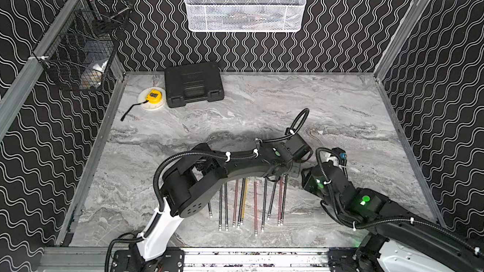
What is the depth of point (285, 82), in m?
1.200
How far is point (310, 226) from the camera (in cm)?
82.6
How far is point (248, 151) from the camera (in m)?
0.635
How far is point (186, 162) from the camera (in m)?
0.548
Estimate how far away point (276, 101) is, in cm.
113.3
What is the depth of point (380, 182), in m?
0.916
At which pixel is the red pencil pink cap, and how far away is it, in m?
(237, 182), 0.910 m
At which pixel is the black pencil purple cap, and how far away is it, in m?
(284, 179), 0.917 m
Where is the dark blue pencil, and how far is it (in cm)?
(242, 196), 87.9 cm
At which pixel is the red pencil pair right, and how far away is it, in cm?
(281, 182), 91.2 cm
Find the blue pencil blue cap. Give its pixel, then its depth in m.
(265, 188), 0.897 m
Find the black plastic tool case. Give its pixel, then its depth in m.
(184, 83), 1.118 m
